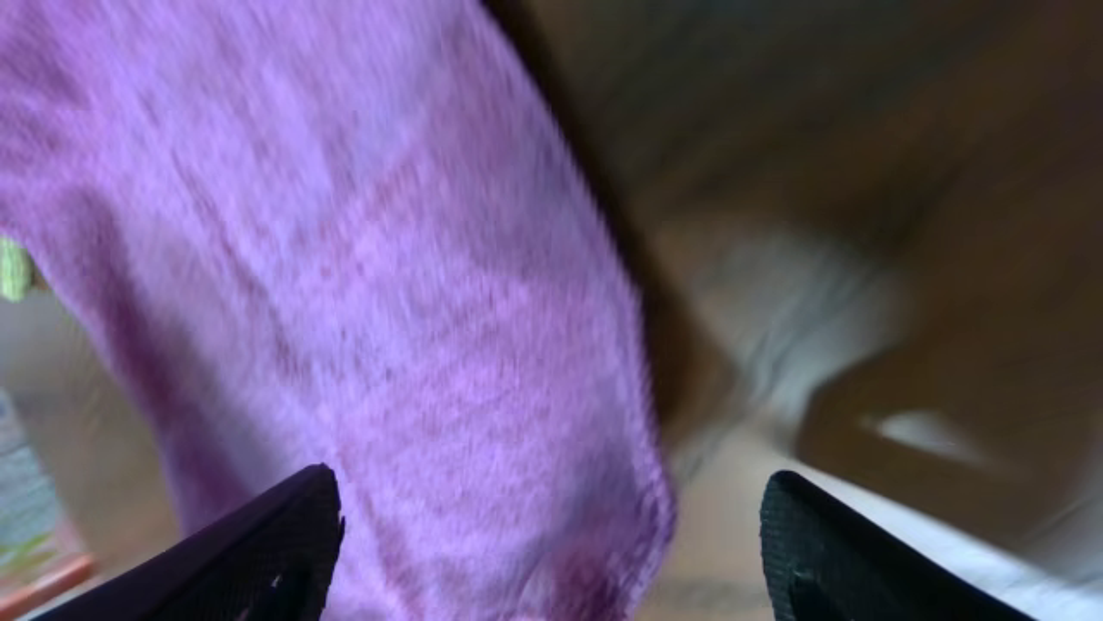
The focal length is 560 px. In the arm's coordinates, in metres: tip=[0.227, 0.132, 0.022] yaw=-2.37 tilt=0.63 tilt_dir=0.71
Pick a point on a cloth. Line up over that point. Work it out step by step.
Cloth: pixel (297, 207)
Spot straight below the gripper: (645, 416)
Gap right in the picture ≈ -0.114 m
Gap up in the picture ≈ 0.031 m
Picture right, in the arm's axes = (cos(yaw), sin(yaw)) = (cos(-2.37), sin(-2.37)) = (-0.717, -0.697)
Picture up, in the arm's axes = (-sin(yaw), cos(yaw)) = (0.697, -0.717)
Move = gap right × picture right + gap up × picture up = -0.114 × (-0.717, -0.697) + 0.031 × (0.697, -0.717) = (0.103, 0.057) m
Goal = tip + move = (0.227, 0.132) + (0.103, 0.057) = (0.330, 0.189) m
Length of the move = √(0.103² + 0.057²) = 0.118 m
Lined up already (within 0.02 m)? 0.118 ≥ 0.02, so no
